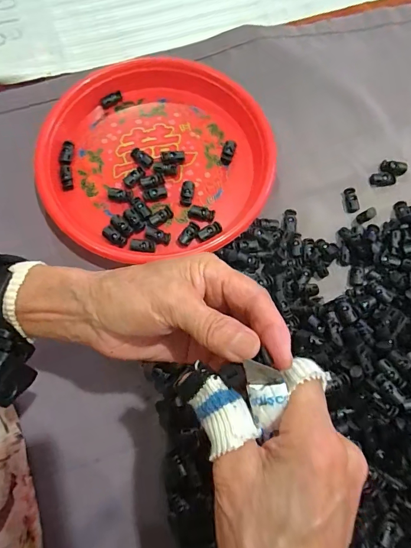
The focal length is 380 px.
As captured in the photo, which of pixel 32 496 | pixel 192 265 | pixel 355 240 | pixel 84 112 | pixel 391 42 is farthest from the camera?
pixel 391 42

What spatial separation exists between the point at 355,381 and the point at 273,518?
195 mm

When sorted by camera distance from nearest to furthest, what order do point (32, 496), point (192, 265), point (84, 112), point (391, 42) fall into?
point (192, 265) → point (32, 496) → point (84, 112) → point (391, 42)

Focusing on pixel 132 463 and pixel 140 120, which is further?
pixel 140 120

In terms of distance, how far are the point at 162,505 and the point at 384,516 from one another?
7.51 inches

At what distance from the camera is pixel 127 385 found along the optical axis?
364 millimetres

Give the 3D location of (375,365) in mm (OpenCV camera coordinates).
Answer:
(149, 80, 333)

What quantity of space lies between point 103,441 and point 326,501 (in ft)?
0.819

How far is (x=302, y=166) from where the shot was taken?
1.468 ft

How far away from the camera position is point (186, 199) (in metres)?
0.415

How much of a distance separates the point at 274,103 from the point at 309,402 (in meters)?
0.405

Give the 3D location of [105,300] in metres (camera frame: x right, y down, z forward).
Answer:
(-0.056, 0.015, 0.209)

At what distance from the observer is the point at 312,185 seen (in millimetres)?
436

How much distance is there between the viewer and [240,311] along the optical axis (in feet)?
0.694

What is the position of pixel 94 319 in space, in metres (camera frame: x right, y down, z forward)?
(-0.065, 0.026, 0.217)

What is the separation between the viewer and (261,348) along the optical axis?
192 mm

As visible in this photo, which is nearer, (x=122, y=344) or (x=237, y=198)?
(x=122, y=344)

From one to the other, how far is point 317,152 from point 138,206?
224 mm

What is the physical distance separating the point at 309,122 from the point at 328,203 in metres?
0.115

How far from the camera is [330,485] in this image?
15.9 cm

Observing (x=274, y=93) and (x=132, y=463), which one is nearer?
(x=132, y=463)

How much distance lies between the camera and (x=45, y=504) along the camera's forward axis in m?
0.329

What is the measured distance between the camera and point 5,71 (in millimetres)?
465
